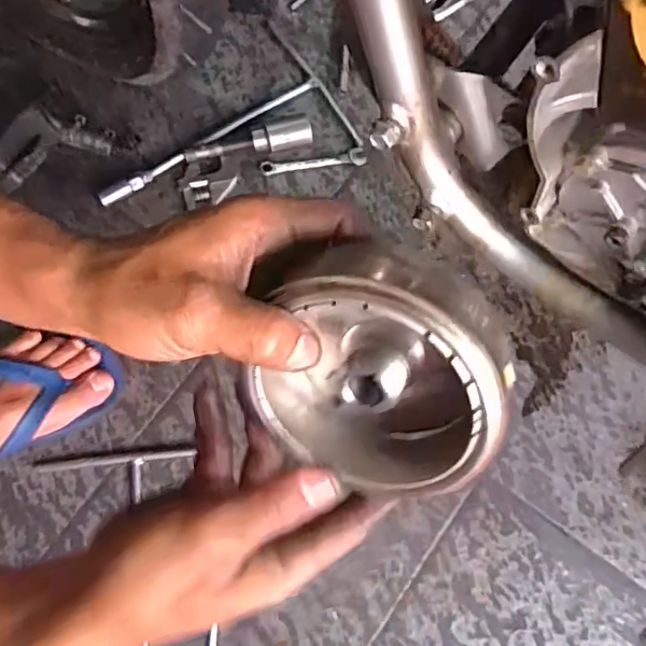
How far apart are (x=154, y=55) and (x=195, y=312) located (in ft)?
1.290

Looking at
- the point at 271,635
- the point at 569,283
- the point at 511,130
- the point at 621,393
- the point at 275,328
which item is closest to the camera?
the point at 275,328

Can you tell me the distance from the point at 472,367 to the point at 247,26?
635mm

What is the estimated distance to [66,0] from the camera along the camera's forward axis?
0.650 m

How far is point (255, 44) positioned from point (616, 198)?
0.566 metres

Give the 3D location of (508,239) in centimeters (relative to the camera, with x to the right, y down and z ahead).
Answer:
(10.3, -4.6, 33.8)

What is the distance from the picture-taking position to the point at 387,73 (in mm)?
282

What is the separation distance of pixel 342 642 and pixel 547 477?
0.251m

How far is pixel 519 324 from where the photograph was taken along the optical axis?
2.094 feet

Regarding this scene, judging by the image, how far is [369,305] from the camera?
231 mm

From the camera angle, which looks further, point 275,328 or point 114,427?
point 114,427

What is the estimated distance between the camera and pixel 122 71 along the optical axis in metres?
0.617

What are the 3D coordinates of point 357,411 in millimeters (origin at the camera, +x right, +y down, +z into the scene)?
(18, 46, 312)

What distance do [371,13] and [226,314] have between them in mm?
152

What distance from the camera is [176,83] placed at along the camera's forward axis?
69.1cm

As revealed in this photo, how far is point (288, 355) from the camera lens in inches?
9.60

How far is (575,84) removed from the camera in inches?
9.64

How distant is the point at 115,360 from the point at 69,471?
11.6cm

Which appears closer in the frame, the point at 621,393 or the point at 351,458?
the point at 351,458

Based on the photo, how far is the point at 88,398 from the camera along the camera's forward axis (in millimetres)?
582

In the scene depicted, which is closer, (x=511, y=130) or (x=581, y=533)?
(x=511, y=130)

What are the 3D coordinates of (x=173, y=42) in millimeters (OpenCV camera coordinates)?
(-124, -232, 504)

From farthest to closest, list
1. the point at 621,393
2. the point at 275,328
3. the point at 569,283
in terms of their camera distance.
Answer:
1. the point at 621,393
2. the point at 569,283
3. the point at 275,328
